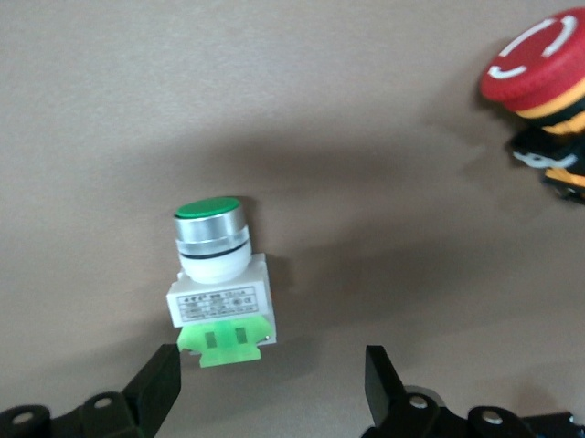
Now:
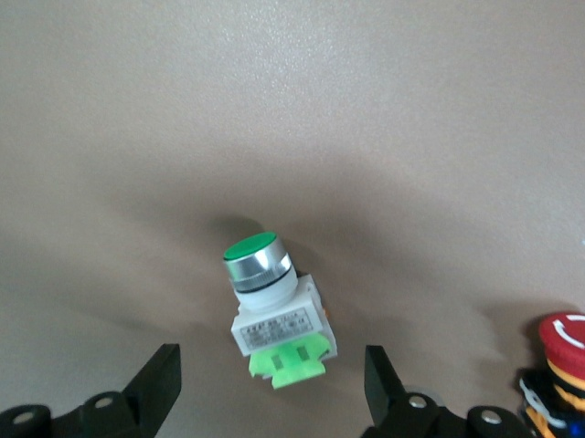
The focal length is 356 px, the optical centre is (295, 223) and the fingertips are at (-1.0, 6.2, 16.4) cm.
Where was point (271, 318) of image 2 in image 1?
[214, 292]
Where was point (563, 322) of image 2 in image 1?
[498, 64]
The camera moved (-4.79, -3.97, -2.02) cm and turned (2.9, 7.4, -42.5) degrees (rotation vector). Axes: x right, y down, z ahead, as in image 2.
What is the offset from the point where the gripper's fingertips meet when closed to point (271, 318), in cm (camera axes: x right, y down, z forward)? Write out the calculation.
Match in image 1: (214, 292)
Lens distortion: small
Without the rotation = (214, 292) rotated by (-2.9, -7.4, 42.5) degrees = (134, 219)
Disparity in x = 134 - 271 = -137 px
Pixels from centre = 134 - 295 = -161 px
Depth = (focal length * move right - pixels from centre * move ahead) / disparity = (356 * (-4.79) - (-161) * (-2.02)) / (-137) = (-1705.24 - 325.22) / (-137) = -2030.46 / (-137) = 14.8 cm
Right of the camera = (x - centre x) * depth / focal length = (271 - 295) * 14.8 / 356 = -1.0 cm
Down from the camera = (y - centre y) * depth / focal length = (318 - 223) * 14.8 / 356 = 3.9 cm
Offset = (right, down, depth) - fingertips = (-1.0, 3.9, 14.8) - (-1.0, 6.2, 16.4) = (0.0, -2.3, -1.6) cm
Between the fingers? no
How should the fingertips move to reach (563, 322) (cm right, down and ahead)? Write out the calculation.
Match in image 1: (498, 64)
Lens distortion: small
Without the rotation = (498, 64) rotated by (-2.9, -7.4, 42.5) degrees = (485, 242)
Disparity in y = 242 - 322 = -80 px
Pixels from centre = 242 - 223 = 19 px
Depth = (focal length * move down - pixels from centre * move ahead) / disparity = (356 * (-3.97) - 19 * (-2.02)) / (-80) = (-1413.32 - (-38.38)) / (-80) = -1374.94 / (-80) = 17.2 cm
Right of the camera: about 13.2 cm
Down from the camera: about 4.9 cm
Offset = (right, down, depth) - fingertips = (13.2, 4.9, 17.2) - (-1.0, 6.2, 16.4) = (14.2, -1.3, 0.8) cm
Between the fingers? no
